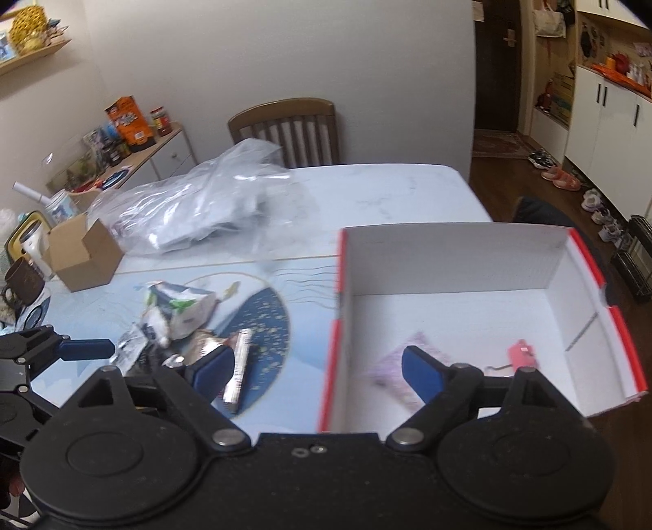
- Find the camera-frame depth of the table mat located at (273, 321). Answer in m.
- 0.381 metres
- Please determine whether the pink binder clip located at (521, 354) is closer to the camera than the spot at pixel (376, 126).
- yep
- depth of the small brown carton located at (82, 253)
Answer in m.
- 0.445 metres
